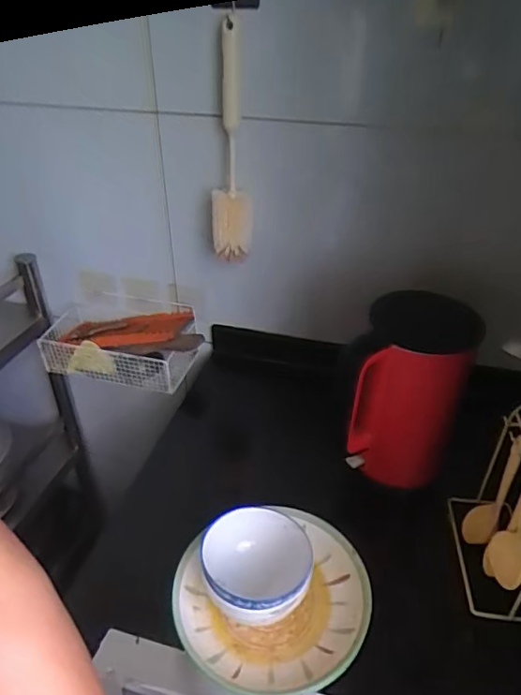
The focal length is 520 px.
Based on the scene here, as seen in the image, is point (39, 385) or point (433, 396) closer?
point (433, 396)

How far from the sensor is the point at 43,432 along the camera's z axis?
4.437 feet

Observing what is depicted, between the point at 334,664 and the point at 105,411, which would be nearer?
the point at 334,664

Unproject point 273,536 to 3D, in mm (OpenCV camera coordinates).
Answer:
(14, 207, 572)

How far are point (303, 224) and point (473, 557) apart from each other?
2.518 ft

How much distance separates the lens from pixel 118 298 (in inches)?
39.99

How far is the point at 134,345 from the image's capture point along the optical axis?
0.912 m

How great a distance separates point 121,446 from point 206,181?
2.390 ft

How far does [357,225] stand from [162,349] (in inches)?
20.36

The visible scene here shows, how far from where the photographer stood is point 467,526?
2.102ft

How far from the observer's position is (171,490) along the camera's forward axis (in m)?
1.046

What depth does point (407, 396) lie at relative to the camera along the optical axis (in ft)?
2.039

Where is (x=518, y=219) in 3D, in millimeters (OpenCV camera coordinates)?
(446, -221, 903)

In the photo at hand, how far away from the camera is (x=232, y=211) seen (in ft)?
2.541

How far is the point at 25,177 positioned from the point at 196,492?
675mm

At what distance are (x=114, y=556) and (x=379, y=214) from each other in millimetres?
877

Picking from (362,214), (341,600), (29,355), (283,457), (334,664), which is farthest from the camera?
(29,355)

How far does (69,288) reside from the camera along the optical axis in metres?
1.036

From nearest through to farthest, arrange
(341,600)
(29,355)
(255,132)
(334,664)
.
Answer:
(334,664)
(341,600)
(255,132)
(29,355)

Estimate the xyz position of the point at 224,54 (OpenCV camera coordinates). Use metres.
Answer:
(-0.047, -0.385, 0.686)

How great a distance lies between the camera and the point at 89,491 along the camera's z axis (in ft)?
4.534

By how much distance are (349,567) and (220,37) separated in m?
0.681

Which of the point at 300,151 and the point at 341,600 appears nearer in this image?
the point at 341,600
